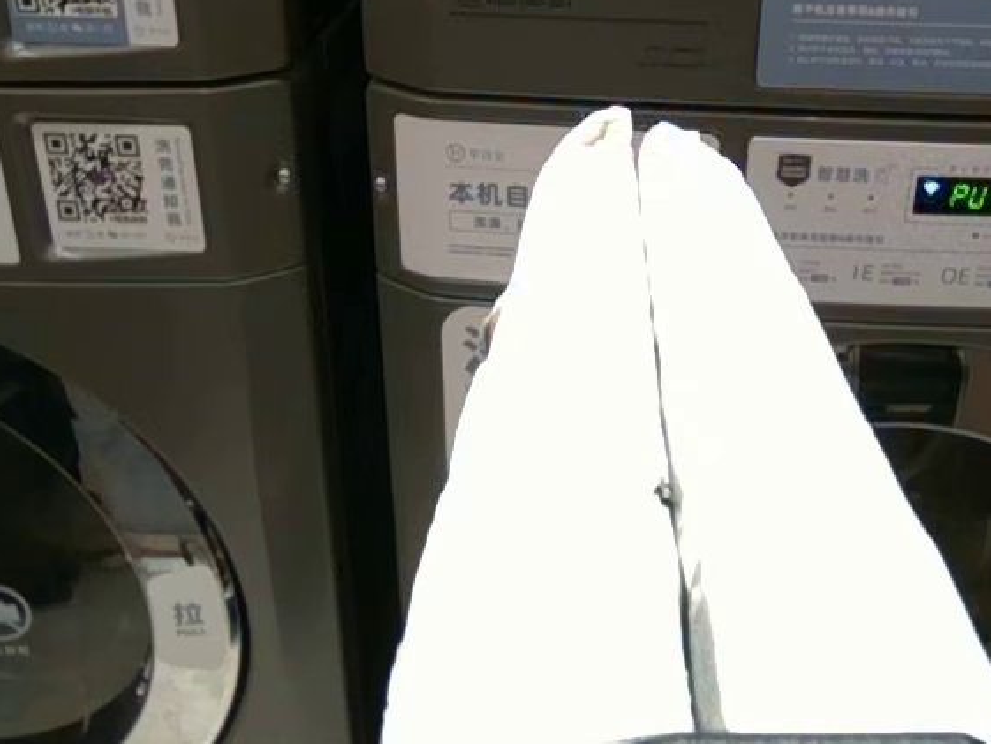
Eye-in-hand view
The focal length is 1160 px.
Starting at the middle of the photo, does the path to the QR-code sticker near (x=115, y=165) head away from or towards the right border?
Away from.

If this photo were flipped top-to-bottom, on which side of centre would the QR-code sticker near (x=115, y=165) be: right or left?
Left.

